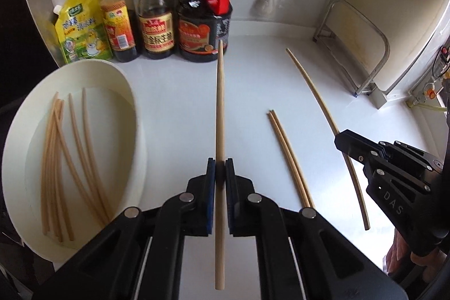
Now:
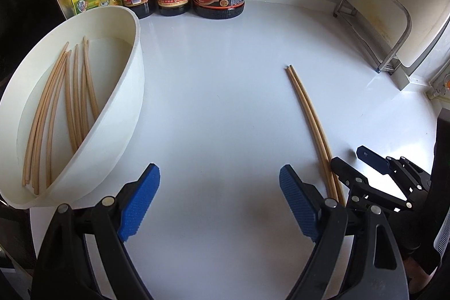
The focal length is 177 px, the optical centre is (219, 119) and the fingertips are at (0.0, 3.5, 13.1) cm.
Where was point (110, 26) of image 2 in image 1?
[103, 79]
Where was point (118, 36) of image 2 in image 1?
[111, 88]
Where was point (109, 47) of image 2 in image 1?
[104, 97]
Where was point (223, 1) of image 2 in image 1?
[208, 47]
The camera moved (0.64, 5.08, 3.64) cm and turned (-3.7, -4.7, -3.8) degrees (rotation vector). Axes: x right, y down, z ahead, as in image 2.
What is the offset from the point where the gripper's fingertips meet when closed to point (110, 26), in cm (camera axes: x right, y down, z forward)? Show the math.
Match in image 1: (103, 79)
Lens distortion: too large to triangulate
Depth: about 20.5 cm
Right of the camera: about -16.9 cm
Down from the camera: about -14.2 cm
Offset = (right, down, depth) - fingertips = (-16.9, -14.2, 20.5) - (0.0, 3.5, 13.1) = (-16.9, -17.7, 7.4) cm
Is that point where the fingertips would close? no
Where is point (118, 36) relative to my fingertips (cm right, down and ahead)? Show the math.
Match in image 1: (111, 88)
Lens distortion: too large to triangulate
Depth: about 21.6 cm
Right of the camera: about -15.5 cm
Down from the camera: about -12.7 cm
Offset = (right, down, depth) - fingertips = (-15.5, -12.7, 21.6) - (0.0, 3.5, 13.1) = (-15.5, -16.2, 8.5) cm
Is that point where the fingertips would close? no
